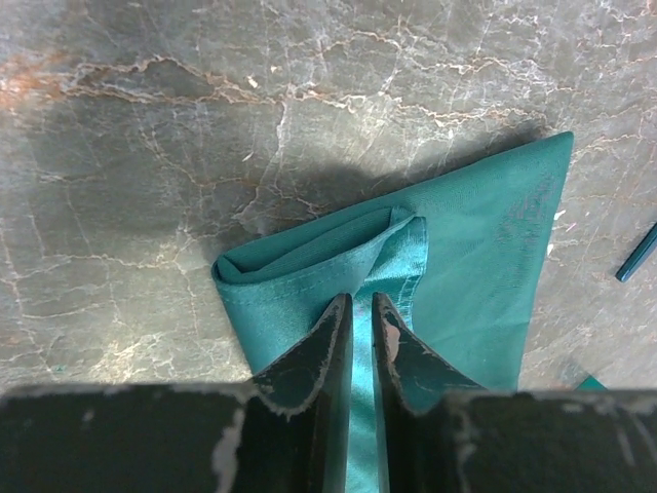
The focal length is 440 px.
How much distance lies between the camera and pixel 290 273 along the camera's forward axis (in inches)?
5.58

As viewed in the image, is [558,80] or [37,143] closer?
[37,143]

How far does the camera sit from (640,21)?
0.179m

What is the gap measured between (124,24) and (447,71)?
0.098 meters

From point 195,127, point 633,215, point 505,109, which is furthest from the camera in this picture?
point 633,215

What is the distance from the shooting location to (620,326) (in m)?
0.390

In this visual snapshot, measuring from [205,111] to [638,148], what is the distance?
23.7cm

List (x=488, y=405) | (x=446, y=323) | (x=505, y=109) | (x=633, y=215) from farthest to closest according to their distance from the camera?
(x=633, y=215) > (x=446, y=323) > (x=505, y=109) > (x=488, y=405)

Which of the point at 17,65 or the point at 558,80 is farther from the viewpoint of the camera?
the point at 558,80

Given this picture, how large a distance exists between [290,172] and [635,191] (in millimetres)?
237

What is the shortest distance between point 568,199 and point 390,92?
141mm

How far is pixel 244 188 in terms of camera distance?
14.0 cm

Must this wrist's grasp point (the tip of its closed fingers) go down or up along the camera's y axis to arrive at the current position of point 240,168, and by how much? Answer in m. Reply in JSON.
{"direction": "up", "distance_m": 0.042}

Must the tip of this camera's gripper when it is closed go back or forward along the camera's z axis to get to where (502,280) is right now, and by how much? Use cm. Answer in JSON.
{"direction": "forward", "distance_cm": 7.3}

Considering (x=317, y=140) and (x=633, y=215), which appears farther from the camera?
(x=633, y=215)

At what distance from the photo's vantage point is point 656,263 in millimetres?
347

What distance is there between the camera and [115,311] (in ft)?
0.471

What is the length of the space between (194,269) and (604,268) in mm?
286

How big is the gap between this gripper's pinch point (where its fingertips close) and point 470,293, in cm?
9.2

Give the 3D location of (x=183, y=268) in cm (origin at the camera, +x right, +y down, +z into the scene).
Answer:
(-4.6, 0.7, 14.6)

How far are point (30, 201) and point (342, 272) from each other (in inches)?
3.40

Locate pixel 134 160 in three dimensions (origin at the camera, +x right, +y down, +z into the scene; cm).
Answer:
(-5.1, -2.3, 12.1)

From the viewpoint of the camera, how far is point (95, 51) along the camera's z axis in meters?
0.105

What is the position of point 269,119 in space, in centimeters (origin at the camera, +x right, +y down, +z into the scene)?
(-1.7, -3.7, 13.2)

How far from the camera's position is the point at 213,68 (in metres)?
0.117

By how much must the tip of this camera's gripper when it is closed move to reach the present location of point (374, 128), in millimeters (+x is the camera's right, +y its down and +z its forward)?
(5, -59, 1)

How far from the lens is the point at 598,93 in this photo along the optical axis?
19.4 centimetres
